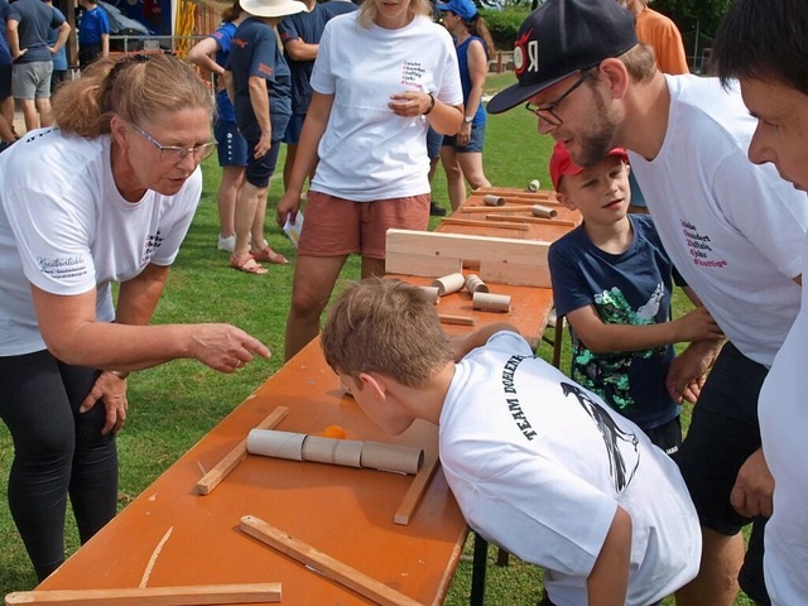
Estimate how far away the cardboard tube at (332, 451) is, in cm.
206.2
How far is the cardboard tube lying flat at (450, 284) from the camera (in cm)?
337.7
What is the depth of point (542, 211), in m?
4.582
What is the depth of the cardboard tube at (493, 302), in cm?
315.6
